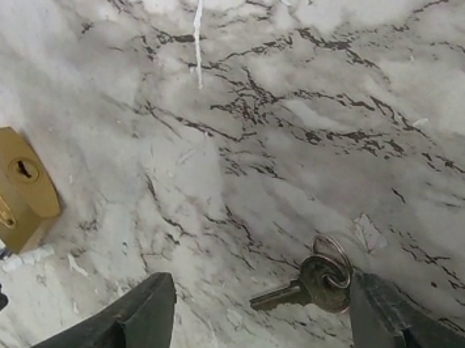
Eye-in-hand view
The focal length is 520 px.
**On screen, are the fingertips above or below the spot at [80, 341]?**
above

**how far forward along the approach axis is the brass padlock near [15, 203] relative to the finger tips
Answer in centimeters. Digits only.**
7.0

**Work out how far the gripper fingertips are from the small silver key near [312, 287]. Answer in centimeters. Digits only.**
2.2

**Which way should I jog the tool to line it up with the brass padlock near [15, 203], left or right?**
left

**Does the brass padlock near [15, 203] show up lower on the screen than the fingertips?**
no

